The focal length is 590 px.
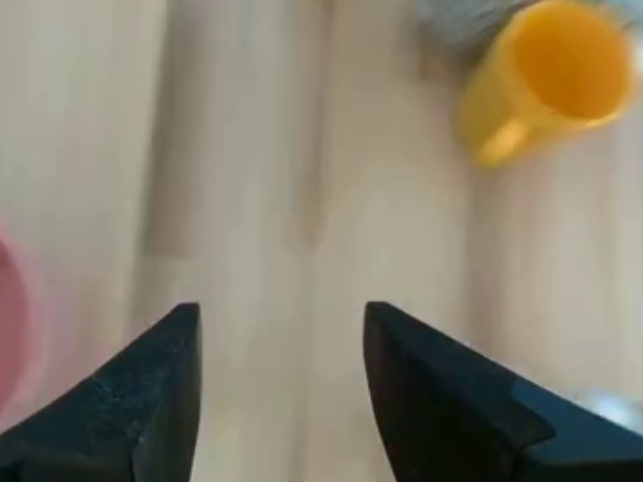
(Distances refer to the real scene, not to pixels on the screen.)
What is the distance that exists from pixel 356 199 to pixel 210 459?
8.56 inches

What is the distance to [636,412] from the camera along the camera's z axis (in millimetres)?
377

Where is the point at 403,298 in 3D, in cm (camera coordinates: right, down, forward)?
(5.9, 4.3, 44.7)

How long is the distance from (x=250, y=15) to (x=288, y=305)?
0.775ft

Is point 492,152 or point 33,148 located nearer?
point 33,148

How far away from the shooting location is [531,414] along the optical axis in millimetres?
69

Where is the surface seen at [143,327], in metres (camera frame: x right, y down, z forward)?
(-0.129, 0.063, 0.409)

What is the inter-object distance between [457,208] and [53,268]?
30.8cm

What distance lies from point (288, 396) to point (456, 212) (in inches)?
7.44

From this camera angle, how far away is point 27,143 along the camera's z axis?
27.5 centimetres

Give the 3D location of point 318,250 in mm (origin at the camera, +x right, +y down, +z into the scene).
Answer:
(-4, 7, 442)

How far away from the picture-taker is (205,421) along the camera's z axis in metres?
0.41

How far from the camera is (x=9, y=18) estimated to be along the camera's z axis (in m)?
0.28

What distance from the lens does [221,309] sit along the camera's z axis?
42.2cm

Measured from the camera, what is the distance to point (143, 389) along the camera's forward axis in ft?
0.23

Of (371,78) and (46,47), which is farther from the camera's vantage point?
(371,78)

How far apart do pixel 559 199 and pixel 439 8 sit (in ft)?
0.57

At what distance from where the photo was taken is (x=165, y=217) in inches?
16.75

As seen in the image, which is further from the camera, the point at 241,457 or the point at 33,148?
the point at 241,457

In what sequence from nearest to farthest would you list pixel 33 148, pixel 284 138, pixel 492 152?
pixel 33 148 → pixel 492 152 → pixel 284 138

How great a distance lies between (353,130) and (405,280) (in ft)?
0.40

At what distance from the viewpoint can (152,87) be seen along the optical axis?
0.29 metres

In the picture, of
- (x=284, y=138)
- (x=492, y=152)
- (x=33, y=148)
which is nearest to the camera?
(x=33, y=148)
